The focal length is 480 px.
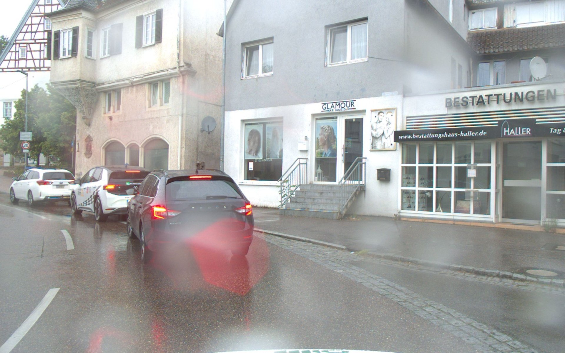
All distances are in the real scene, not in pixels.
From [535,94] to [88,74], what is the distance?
830 inches

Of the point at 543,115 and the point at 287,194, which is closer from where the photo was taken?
the point at 543,115

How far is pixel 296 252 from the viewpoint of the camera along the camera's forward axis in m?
8.78

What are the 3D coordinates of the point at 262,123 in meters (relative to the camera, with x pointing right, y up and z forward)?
(-0.96, 1.87, 18.39)

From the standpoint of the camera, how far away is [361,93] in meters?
15.6

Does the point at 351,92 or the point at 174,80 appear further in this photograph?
the point at 174,80

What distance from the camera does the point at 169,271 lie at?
22.9 feet

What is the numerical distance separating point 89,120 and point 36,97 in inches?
808

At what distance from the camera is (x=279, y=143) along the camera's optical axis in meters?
17.8

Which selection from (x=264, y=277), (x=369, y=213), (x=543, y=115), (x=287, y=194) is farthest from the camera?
(x=287, y=194)

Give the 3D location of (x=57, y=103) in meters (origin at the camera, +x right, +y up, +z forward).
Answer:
(-17.39, 5.08, 35.92)

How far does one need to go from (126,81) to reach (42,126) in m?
15.7

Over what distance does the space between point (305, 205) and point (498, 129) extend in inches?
235

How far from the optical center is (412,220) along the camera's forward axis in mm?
14011

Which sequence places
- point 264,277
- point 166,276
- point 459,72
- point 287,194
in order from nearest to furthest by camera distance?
1. point 166,276
2. point 264,277
3. point 287,194
4. point 459,72

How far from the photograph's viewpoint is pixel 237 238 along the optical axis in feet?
24.3

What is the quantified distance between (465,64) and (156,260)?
18.8 metres

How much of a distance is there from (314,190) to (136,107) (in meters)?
11.7

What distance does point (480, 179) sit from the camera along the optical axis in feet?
44.9

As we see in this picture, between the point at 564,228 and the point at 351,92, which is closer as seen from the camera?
the point at 564,228

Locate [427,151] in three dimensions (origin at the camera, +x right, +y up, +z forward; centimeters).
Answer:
(490, 74, 1658)

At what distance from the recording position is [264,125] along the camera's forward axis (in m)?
18.4

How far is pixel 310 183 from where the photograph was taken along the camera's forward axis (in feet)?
54.0
